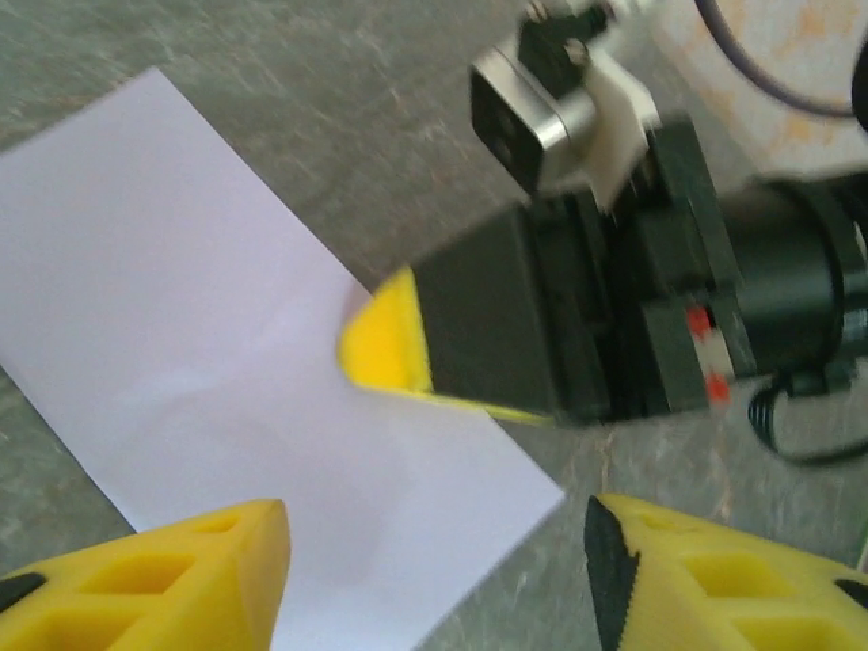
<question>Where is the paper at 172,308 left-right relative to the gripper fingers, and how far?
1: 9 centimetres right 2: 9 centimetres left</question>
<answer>2</answer>
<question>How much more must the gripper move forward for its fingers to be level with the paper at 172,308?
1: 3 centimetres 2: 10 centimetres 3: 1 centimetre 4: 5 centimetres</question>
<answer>2</answer>
